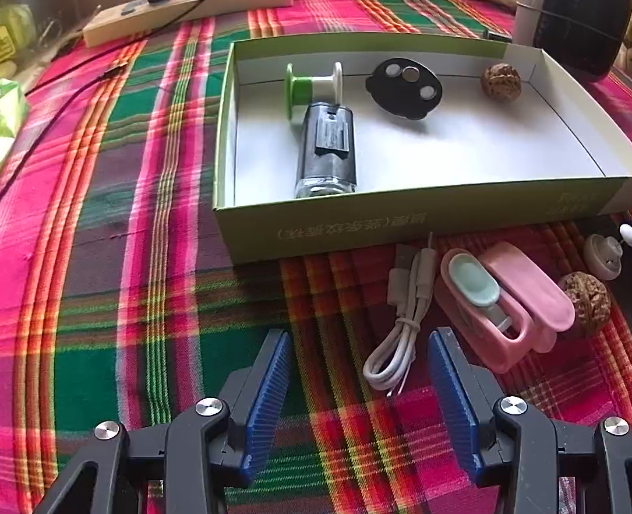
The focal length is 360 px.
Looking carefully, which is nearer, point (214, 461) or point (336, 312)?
point (214, 461)

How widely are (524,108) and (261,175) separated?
7.75 inches

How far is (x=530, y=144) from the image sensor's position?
0.194 m

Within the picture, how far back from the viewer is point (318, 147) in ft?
0.501

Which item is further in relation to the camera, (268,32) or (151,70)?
(268,32)

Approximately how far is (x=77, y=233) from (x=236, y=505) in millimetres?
151

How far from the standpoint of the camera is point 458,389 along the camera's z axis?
8.1 centimetres

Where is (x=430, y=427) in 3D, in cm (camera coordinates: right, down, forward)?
(3.9, 6.2, 11.3)

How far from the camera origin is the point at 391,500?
0.100m

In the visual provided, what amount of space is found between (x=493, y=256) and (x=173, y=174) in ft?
0.531

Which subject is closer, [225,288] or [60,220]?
[225,288]

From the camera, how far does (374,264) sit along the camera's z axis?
149 mm

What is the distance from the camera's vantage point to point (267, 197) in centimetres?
16.8

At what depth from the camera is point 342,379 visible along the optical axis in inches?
4.91

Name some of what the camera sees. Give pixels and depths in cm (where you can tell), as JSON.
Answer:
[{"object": "black disc", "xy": [404, 87], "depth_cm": 19.5}, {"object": "green-and-white box", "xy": [265, 230], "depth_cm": 13.3}, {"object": "pink case", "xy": [511, 300], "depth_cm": 11.7}, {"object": "green spool", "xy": [313, 85], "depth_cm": 18.2}, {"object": "white cable", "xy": [401, 315]}, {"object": "white knob", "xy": [603, 256], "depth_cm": 13.2}]

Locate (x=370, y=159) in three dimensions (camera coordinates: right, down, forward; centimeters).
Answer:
(2.8, -5.1, 18.2)

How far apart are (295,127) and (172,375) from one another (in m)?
0.144

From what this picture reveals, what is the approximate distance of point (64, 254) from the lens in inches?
6.11
